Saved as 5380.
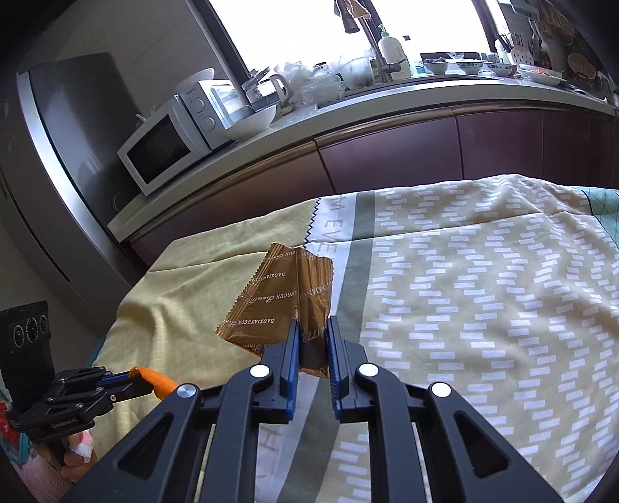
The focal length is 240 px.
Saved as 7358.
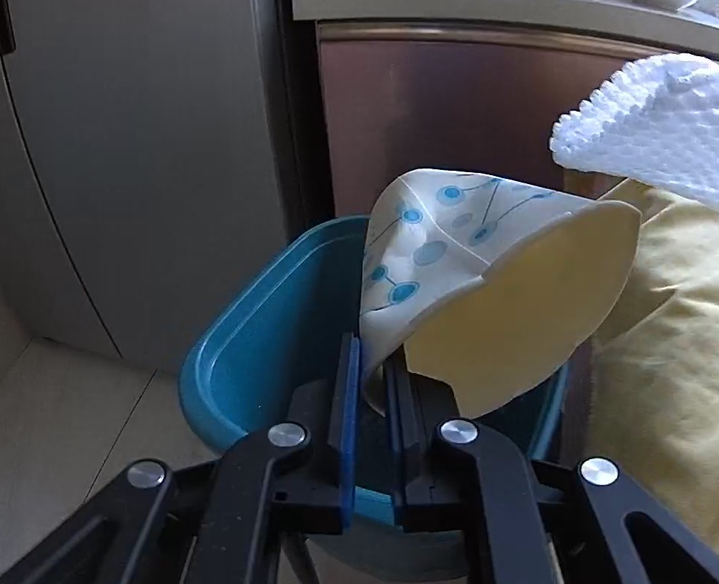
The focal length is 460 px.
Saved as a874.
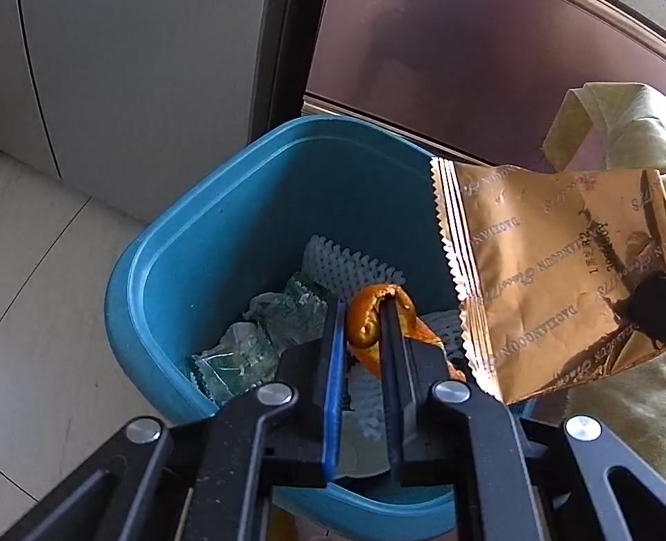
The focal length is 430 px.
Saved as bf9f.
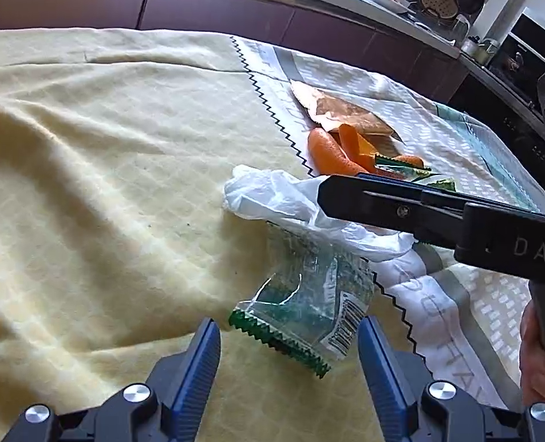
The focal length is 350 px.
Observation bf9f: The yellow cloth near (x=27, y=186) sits 14.1 cm from the camera.
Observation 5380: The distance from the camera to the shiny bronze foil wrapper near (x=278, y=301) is 14.1 cm.
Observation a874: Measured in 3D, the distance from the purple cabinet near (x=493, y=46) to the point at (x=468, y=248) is 48.7 cm.
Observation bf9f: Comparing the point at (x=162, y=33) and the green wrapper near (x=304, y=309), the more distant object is the point at (x=162, y=33).
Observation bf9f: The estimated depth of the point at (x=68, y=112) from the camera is 18.2 cm.
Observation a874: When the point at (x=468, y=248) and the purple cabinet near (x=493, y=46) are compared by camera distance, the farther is the purple cabinet near (x=493, y=46).
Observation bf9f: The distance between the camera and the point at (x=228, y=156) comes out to 21.8 cm.
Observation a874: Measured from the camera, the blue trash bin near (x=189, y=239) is 21.2 cm away.
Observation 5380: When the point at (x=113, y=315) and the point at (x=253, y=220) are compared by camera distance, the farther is the point at (x=113, y=315).
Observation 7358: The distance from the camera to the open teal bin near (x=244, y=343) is 27.6 cm.
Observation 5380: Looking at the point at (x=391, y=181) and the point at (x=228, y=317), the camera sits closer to the point at (x=228, y=317).
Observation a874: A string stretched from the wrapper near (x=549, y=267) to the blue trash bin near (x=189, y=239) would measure 16.9 cm.
